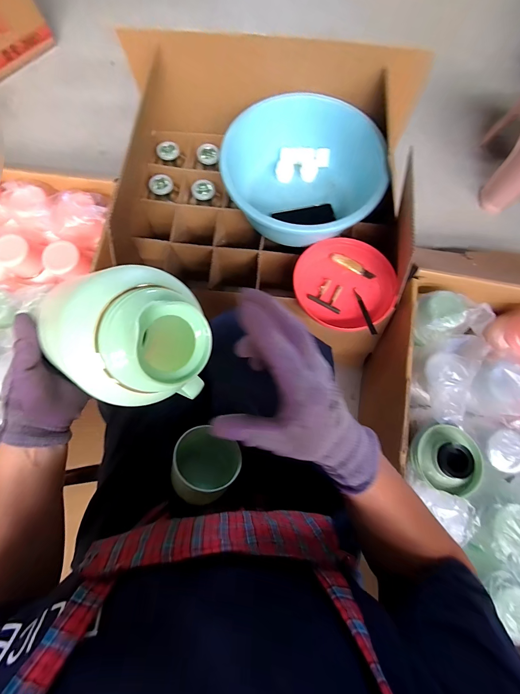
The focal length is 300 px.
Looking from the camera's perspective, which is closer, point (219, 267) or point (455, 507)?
point (455, 507)

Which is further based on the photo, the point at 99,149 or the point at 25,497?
the point at 99,149

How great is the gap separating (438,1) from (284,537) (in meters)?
2.03

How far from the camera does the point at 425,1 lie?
1270 mm

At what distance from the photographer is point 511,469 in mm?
613

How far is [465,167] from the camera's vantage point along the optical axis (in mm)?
1108

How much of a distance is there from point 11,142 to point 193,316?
4.610 ft

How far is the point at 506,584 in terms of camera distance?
1.769 feet

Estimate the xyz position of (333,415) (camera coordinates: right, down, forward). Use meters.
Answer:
(0.059, 0.055, 0.241)

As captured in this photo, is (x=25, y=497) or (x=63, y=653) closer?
(x=63, y=653)

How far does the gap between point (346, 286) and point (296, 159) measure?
361 millimetres

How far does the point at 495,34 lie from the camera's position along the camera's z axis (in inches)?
51.22

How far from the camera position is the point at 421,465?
1.898ft

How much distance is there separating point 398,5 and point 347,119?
45.90 inches

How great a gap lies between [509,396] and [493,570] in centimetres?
33.2

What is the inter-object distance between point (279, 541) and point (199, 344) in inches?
7.47

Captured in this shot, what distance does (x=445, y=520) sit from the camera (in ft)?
1.67

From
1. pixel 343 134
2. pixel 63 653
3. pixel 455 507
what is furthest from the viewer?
pixel 343 134

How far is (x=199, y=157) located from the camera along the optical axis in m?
0.84

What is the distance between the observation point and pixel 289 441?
238mm

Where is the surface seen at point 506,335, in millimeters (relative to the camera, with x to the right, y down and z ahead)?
(600, -29, 729)

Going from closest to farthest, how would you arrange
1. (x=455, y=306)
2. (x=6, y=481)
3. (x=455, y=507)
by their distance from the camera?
(x=6, y=481) < (x=455, y=507) < (x=455, y=306)

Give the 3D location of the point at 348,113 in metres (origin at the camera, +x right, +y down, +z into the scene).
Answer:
(0.211, -0.556, 0.713)
